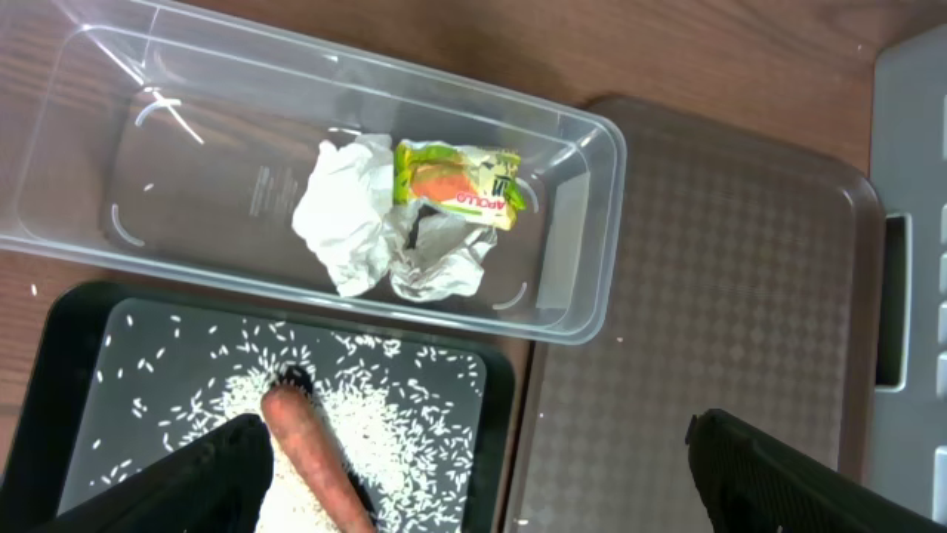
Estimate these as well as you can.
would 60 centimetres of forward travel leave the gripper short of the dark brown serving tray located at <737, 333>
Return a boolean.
False
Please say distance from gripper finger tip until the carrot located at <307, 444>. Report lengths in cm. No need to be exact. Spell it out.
Twenty-four centimetres
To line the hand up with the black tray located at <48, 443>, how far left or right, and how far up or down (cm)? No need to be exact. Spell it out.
Twenty-five centimetres to the left; fourteen centimetres down
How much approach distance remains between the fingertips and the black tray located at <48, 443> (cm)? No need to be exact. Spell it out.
Thirteen centimetres
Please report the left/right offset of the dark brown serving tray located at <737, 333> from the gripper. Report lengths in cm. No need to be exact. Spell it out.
Twenty-one centimetres to the right
